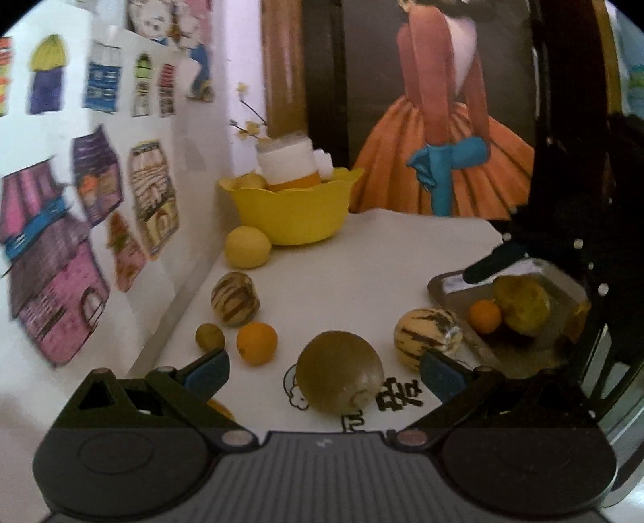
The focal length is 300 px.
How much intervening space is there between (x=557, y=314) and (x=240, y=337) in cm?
33.0

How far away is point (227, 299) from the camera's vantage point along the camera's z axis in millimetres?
261

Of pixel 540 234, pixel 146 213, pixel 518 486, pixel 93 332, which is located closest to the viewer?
pixel 518 486

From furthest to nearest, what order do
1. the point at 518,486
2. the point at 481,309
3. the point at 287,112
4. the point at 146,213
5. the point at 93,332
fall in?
the point at 287,112 > the point at 481,309 > the point at 146,213 > the point at 93,332 > the point at 518,486

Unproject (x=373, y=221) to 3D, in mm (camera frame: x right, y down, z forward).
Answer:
(89, -103, 528)

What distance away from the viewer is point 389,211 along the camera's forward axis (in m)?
0.578

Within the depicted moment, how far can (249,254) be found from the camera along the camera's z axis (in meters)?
0.369

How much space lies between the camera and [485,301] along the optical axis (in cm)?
25.3

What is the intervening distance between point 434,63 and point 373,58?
166mm

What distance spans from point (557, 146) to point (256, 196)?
3.059ft

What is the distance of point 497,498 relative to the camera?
3.3 centimetres

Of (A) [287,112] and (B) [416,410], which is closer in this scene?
(B) [416,410]

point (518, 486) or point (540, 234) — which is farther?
point (540, 234)

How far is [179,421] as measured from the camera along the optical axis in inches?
2.38

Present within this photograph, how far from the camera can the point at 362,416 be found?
188 mm

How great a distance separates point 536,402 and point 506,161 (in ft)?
2.983

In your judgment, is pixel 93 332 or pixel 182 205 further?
pixel 182 205

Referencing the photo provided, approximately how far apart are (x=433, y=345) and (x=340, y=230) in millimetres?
331

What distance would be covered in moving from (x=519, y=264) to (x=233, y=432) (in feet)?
1.298

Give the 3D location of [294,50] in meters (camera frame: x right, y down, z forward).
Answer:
(-0.055, -0.413, 0.423)

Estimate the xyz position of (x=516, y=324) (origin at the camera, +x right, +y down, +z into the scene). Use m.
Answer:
(0.175, 0.041, 0.230)

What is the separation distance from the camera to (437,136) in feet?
2.294

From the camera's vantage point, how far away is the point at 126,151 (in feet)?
0.616
